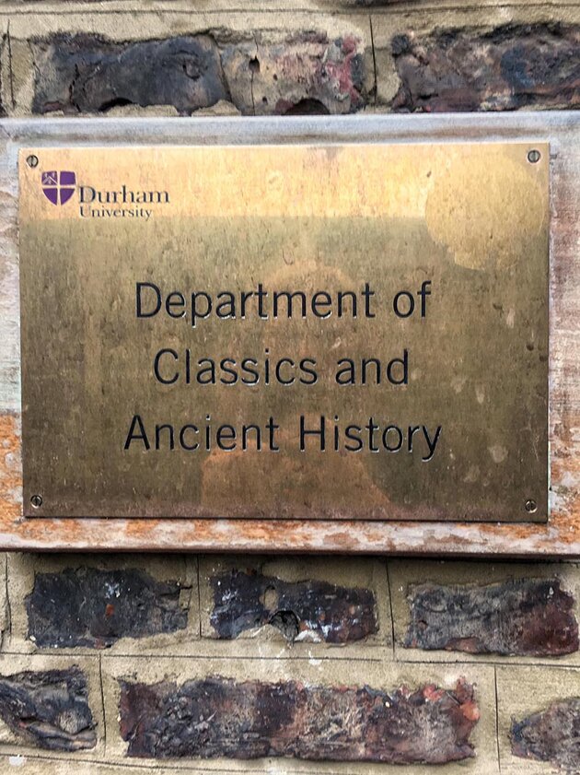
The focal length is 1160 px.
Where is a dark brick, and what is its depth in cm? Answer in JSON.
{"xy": [296, 721], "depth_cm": 70.9}
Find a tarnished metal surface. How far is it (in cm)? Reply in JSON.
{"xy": [244, 309], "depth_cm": 69.7}
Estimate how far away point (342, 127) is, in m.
0.692
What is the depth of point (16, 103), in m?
0.711
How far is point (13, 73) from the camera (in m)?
0.711
